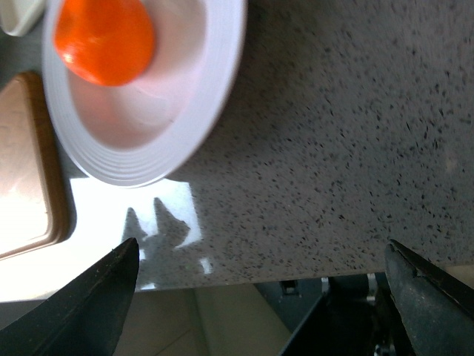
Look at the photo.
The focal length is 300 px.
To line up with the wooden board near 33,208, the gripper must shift left.
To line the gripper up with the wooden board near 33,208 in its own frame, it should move 25.5 centimeters left and 13.5 centimeters down.
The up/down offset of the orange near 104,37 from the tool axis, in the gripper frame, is 5.5 centimeters up.
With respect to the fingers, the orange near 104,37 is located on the left.
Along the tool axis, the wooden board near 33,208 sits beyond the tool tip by 21.3 centimeters.
